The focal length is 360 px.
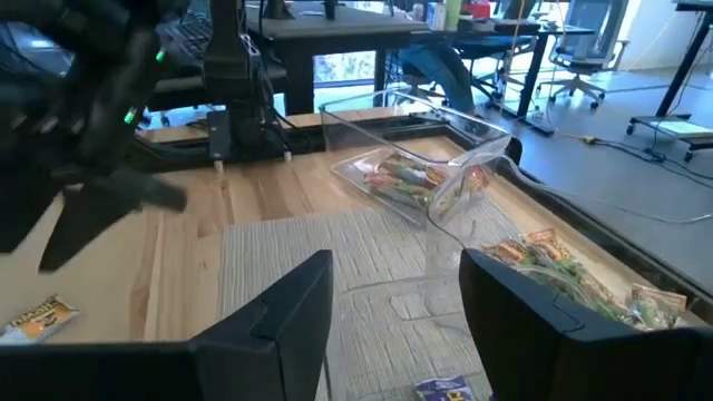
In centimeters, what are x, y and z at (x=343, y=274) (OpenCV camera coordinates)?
(-2.0, 7.5, 37.8)

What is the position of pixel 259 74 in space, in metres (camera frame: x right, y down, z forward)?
(-0.153, -0.189, 0.532)

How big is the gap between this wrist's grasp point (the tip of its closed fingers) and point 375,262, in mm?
291

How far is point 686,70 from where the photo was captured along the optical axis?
2.96m

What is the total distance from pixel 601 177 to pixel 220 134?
8.183ft

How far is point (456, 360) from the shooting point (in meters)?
0.30

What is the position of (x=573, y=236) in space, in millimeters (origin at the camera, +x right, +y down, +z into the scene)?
(261, 43, 446)

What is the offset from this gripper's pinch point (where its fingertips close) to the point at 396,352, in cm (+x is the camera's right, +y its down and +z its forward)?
(1.8, 10.8, 19.6)

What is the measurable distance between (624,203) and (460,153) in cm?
198.4

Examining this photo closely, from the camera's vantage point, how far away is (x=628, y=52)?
3.68 m

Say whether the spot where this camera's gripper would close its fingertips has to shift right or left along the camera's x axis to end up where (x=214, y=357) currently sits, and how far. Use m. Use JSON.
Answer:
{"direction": "left", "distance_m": 0.028}

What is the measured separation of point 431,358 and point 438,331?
0.03 metres

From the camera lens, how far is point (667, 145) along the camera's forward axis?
2.76 m

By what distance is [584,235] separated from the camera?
1.460 feet

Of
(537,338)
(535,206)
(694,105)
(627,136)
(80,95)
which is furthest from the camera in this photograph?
(694,105)

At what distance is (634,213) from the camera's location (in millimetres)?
1999

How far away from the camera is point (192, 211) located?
46.4 centimetres

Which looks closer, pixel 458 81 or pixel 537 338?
pixel 537 338

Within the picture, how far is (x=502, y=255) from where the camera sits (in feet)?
1.28

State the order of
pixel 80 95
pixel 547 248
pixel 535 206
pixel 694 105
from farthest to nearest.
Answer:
pixel 694 105 > pixel 535 206 > pixel 547 248 > pixel 80 95

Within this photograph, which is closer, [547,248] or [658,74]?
[547,248]

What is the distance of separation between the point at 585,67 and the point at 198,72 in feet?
12.22

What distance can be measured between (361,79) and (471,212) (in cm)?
329.1

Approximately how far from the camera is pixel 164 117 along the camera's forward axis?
28.22 inches

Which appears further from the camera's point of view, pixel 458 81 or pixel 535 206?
pixel 458 81

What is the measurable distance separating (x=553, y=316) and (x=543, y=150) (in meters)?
2.93

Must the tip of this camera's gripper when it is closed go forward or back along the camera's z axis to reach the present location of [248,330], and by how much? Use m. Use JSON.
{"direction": "back", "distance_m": 0.047}
